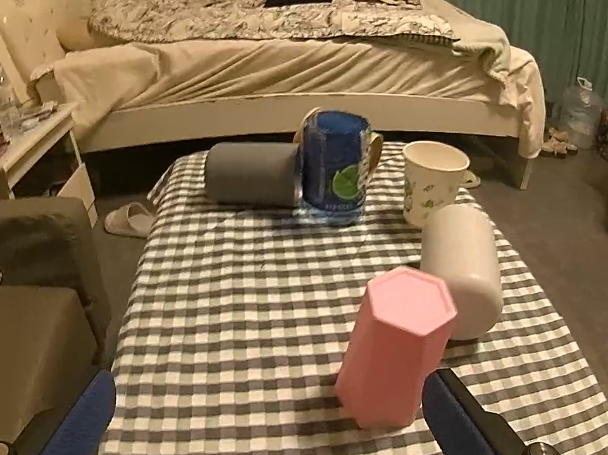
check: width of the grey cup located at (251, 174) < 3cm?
nope
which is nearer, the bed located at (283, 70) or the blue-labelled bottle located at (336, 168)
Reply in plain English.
Depth-wise, of the bed located at (283, 70) and the blue-labelled bottle located at (336, 168), the nearer is the blue-labelled bottle.
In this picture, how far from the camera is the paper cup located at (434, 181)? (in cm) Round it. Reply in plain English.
The paper cup located at (434, 181) sits 36cm from the camera.
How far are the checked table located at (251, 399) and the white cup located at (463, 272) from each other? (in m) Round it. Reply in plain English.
Measured in 3D, the distance from the checked table located at (251, 399) to the white cup located at (463, 272) is 0.18m.
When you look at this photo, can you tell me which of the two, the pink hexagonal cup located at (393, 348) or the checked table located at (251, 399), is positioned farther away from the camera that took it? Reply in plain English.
Between the pink hexagonal cup located at (393, 348) and the checked table located at (251, 399), the one lying at greater depth is the checked table.
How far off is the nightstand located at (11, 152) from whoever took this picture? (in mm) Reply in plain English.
Along the camera's viewing axis, the nightstand located at (11, 152) is 812mm out.
